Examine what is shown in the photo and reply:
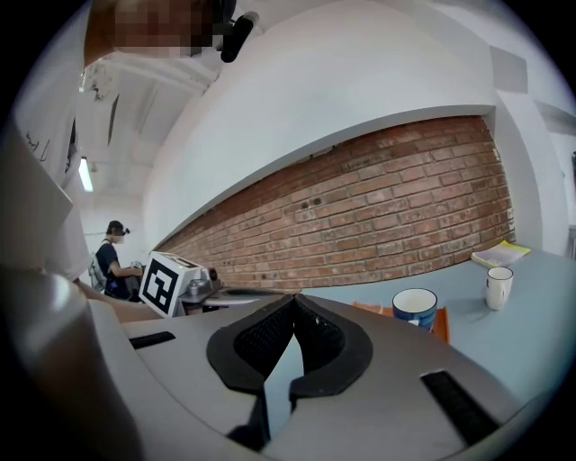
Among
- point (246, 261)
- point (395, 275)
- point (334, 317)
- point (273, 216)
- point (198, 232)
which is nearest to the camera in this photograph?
point (334, 317)

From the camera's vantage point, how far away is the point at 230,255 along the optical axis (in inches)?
39.03

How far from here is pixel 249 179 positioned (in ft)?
2.350

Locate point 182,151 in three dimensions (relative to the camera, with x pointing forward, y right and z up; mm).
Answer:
(1070, -1161, 823)

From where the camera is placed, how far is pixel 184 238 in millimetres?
1397

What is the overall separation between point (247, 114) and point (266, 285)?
1084 mm

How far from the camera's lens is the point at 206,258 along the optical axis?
3.855ft

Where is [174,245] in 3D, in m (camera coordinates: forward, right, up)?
(1.621, -1.754, -0.217)

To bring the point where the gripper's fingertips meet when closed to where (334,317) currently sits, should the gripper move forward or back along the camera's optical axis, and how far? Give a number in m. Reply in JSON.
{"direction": "back", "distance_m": 0.032}

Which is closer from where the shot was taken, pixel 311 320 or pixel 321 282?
pixel 311 320

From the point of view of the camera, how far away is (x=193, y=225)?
4.071 ft

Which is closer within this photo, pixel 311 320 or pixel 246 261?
pixel 311 320

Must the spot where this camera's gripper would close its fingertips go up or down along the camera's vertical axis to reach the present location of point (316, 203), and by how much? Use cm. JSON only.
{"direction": "up", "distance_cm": 18.5}

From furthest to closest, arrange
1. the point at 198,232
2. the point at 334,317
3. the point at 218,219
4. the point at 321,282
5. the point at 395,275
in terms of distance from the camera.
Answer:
the point at 198,232 > the point at 218,219 > the point at 321,282 > the point at 395,275 > the point at 334,317

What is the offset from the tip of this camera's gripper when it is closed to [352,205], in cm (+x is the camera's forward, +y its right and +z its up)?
(48.2, 27.5, 16.6)

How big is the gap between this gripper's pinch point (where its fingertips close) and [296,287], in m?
0.704

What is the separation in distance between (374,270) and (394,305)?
0.435m

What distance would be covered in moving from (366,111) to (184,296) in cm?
73.1

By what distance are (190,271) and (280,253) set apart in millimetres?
652

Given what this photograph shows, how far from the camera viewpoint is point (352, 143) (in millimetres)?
553

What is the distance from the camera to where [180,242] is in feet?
4.840

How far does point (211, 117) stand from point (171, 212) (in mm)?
1107

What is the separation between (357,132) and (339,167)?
177 mm

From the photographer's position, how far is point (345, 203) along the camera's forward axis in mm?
602

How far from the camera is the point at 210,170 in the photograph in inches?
32.49

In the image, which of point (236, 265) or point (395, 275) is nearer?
point (395, 275)

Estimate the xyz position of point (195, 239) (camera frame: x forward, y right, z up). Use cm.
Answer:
(124.6, -102.2, -9.8)
